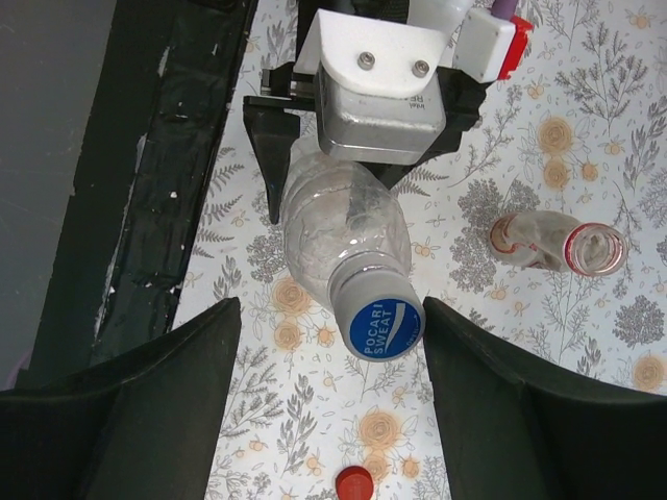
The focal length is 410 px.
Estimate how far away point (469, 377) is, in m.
0.097
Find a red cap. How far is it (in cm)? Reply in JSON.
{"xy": [352, 481], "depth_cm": 42.4}
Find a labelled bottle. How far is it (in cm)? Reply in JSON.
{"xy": [543, 239], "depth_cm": 33.7}
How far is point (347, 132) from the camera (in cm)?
13.8
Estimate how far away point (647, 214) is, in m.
0.450
